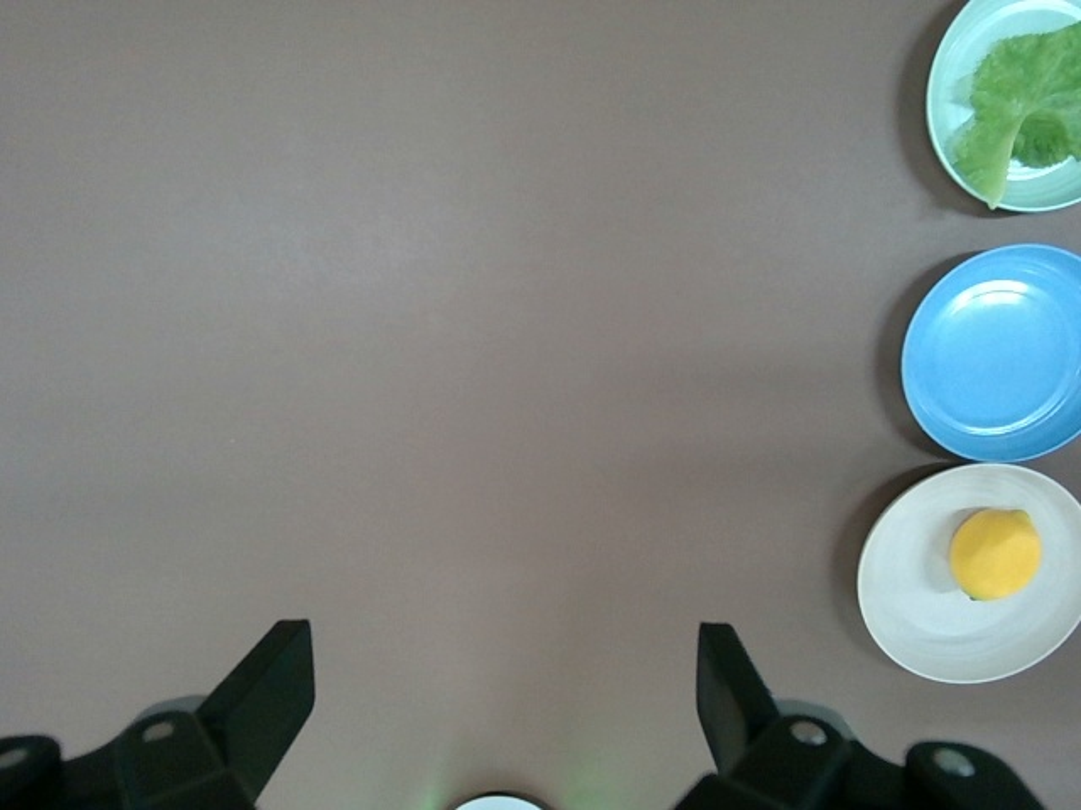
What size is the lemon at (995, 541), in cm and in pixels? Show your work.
True size ≈ 8.4 cm
Endpoints: (995, 510), (995, 599)
Apparent size = 599 − 510 = 89 px
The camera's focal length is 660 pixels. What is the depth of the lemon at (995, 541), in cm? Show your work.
Distance from the camera = focal length × true size ÷ apparent size = 660 × 8.4 ÷ 89 = 62.3 cm
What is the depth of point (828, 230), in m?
0.59
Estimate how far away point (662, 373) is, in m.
0.62
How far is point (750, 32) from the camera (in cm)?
56.3
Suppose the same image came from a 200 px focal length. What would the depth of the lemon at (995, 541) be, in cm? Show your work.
Distance from the camera = focal length × true size ÷ apparent size = 200 × 8.4 ÷ 89 = 18.9 cm
